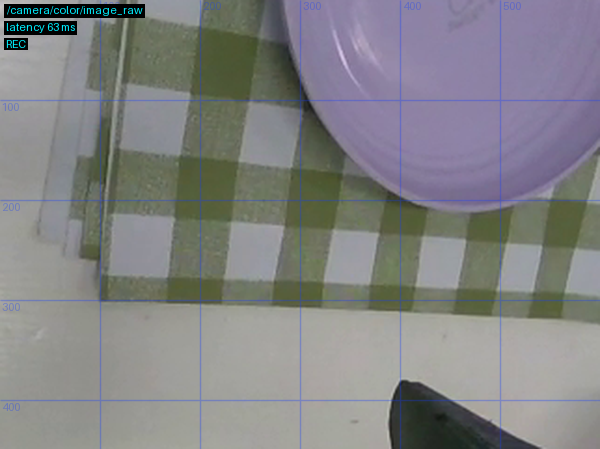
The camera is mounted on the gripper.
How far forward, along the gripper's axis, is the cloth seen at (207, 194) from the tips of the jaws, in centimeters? 13.7 cm along the approach axis.
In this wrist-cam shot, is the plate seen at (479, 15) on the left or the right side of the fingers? Right, no doubt.
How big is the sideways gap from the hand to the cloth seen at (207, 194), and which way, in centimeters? 0.7 cm to the right, more or less.
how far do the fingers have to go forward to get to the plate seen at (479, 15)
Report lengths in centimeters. 21.5 cm along the approach axis.
